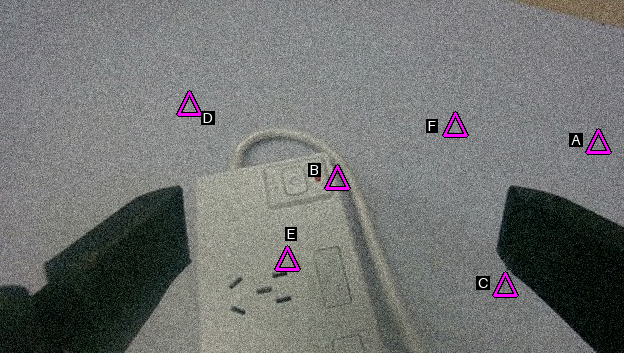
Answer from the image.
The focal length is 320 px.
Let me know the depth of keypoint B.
219mm

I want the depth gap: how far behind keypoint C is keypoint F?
57mm

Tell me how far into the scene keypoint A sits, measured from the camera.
224mm

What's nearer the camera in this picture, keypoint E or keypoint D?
keypoint E

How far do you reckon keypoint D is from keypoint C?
256mm

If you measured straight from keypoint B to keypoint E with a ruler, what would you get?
73mm

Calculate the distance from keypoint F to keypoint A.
97mm

